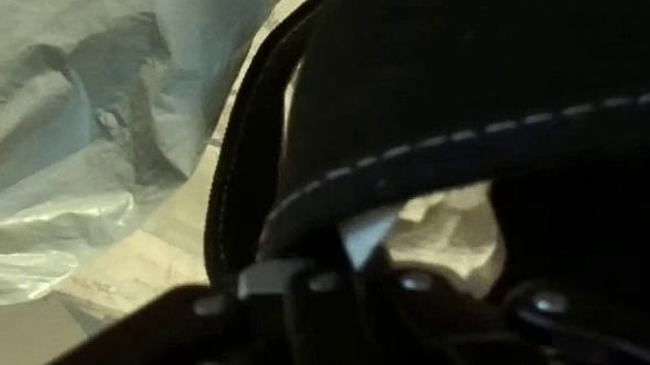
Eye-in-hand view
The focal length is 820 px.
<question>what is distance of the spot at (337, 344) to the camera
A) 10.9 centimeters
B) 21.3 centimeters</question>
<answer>A</answer>
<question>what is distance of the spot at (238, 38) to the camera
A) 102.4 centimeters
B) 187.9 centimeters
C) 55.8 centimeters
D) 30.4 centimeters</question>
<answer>D</answer>
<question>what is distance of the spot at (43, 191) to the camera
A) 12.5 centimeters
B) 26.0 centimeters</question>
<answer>B</answer>
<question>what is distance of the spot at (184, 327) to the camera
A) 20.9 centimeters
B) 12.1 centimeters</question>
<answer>B</answer>
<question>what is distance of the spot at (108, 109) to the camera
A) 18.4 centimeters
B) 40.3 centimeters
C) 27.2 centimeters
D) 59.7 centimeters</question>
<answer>C</answer>
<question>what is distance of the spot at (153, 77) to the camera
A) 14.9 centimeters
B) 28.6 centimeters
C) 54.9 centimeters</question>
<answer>B</answer>
